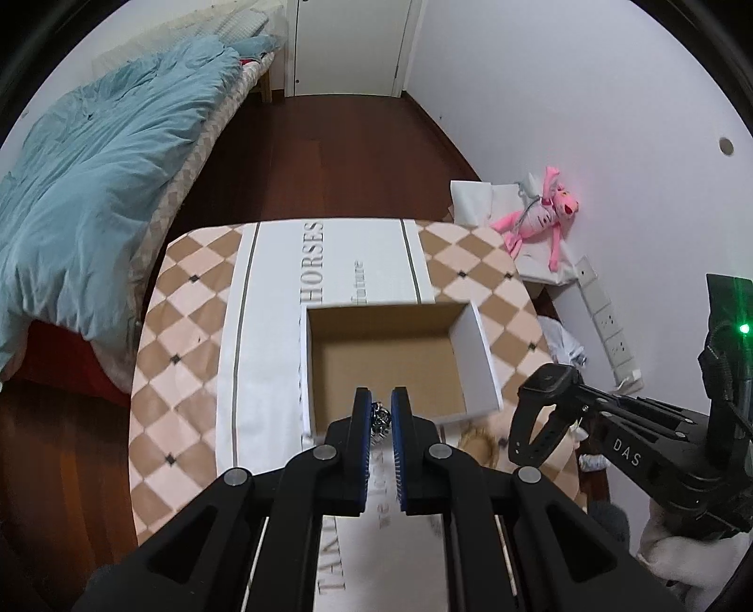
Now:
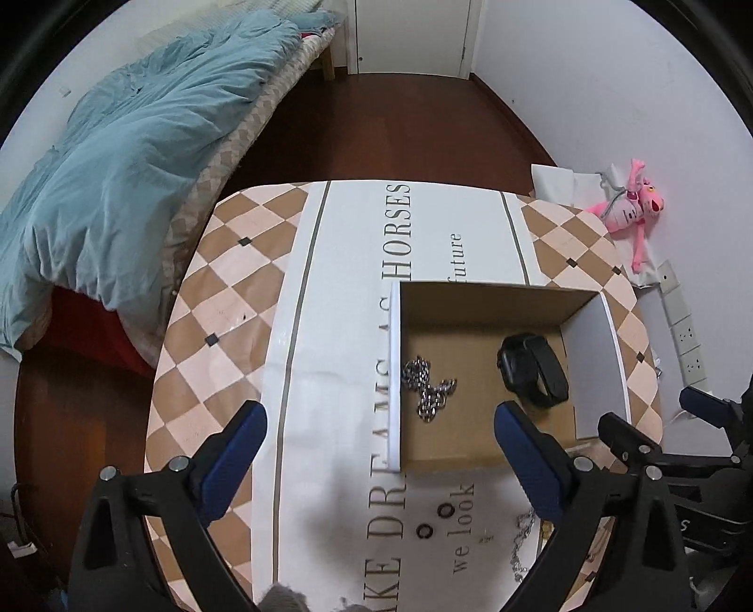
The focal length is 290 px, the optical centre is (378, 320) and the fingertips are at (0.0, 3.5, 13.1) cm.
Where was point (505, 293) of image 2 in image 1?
[389, 310]
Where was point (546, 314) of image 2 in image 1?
[432, 322]
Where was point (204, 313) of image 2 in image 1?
[167, 338]
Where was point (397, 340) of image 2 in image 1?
[304, 354]
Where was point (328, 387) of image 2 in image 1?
[265, 387]
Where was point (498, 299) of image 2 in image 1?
[386, 314]
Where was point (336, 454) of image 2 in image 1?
[275, 436]
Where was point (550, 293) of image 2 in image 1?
[427, 307]
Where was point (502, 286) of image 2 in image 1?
[384, 306]
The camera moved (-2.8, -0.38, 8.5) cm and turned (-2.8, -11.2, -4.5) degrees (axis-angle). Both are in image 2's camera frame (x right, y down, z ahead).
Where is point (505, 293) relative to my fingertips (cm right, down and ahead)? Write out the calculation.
Same point in image 1: (389, 310)
Lens distortion: too large to triangulate
Estimated depth ≈ 19.8 cm
Right of the camera ≈ 9.4 cm
Down from the camera ≈ -2.0 cm
Offset = (right, down, depth) − fingertips = (9.4, -2.0, 19.8) − (0.0, 3.5, 13.1) = (9.4, -5.5, 6.7) cm
Between the fingers? no
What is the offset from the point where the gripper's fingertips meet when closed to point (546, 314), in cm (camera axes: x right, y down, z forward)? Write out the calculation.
Same point in image 1: (432, 322)
Lens distortion: too large to triangulate
Estimated depth ≈ 22.5 cm
Right of the camera ≈ 14.9 cm
Down from the camera ≈ -0.5 cm
Offset = (right, down, depth) − fingertips = (14.9, -0.5, 22.5) − (0.0, 3.5, 13.1) = (14.9, -4.0, 9.4) cm
Between the fingers? no
